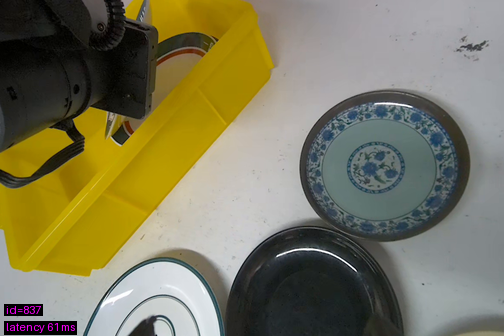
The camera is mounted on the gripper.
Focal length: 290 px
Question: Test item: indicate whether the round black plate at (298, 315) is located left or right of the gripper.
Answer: right

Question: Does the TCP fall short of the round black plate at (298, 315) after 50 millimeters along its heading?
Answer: yes

